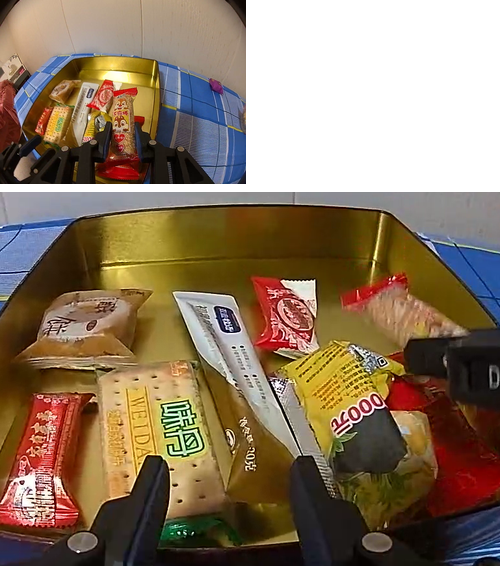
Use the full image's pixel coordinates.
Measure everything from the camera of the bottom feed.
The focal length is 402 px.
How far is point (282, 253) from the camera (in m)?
0.337
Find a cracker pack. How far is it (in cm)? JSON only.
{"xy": [160, 433], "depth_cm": 17.2}
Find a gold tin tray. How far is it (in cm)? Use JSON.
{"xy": [225, 238], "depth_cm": 32.9}
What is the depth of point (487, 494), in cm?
14.8
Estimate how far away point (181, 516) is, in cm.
14.4
